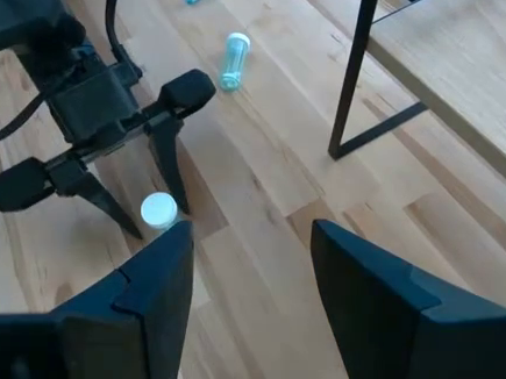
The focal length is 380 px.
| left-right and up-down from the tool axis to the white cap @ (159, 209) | 5.8 centimetres to the left and 7.0 centimetres down |
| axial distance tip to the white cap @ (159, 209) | 15.5 centimetres |
